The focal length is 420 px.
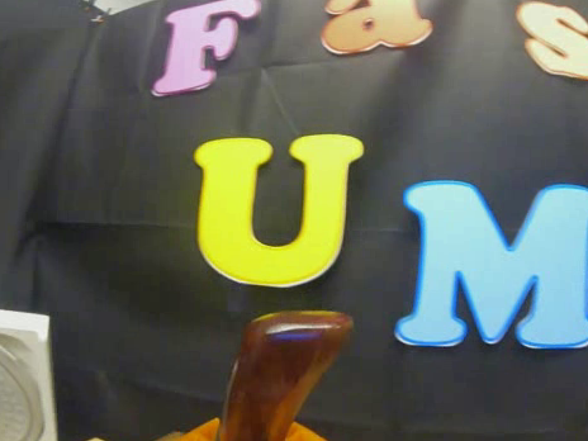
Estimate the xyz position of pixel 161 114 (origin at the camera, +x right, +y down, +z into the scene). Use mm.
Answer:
(-291, -276, 859)

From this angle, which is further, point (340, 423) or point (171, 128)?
point (171, 128)

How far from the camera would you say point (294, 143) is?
29.60 inches

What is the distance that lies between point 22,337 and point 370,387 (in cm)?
52.1

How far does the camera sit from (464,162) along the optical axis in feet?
2.141

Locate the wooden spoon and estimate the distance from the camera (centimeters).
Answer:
[276,380], 8.5 centimeters

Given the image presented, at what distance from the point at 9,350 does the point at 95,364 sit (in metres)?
0.481

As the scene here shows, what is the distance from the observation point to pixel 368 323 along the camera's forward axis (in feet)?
2.089

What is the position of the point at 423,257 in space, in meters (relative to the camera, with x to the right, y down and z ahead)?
(0.212, 0.065, 0.636)

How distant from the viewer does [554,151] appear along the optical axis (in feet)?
1.976

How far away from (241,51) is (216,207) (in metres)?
0.422

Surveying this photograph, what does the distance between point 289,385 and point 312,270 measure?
1.951 feet

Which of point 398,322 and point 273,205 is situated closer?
point 398,322

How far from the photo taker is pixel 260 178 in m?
0.753

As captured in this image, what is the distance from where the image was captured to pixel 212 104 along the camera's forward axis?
828 millimetres

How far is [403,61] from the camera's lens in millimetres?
735

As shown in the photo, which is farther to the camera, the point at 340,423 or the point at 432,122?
the point at 432,122

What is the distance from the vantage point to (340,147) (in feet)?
2.370
